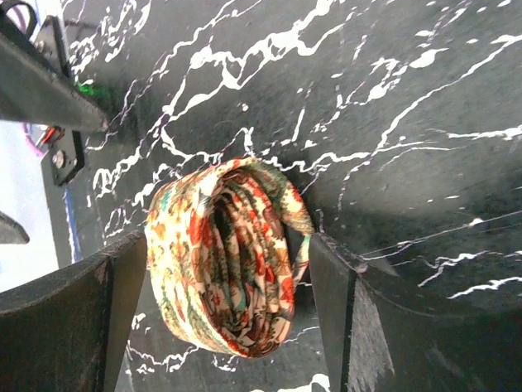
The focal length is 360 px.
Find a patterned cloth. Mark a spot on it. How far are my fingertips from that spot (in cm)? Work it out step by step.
Where the fingertips would meet: at (225, 239), depth ≈ 14.9 cm
Patterned cloth: at (225, 278), depth ≈ 18.3 cm
Forward = object depth - fingertip depth = 18.3 - 14.9 = 3.4 cm
Right of the fingertips ≈ -0.2 cm
Down from the fingertips ≈ 2.4 cm
Distance = √(forward² + right² + down²) = √(3.4² + (-0.2)² + 2.4²) = 4.2 cm
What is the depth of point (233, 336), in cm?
16.8
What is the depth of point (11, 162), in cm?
55.2
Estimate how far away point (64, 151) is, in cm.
39.9
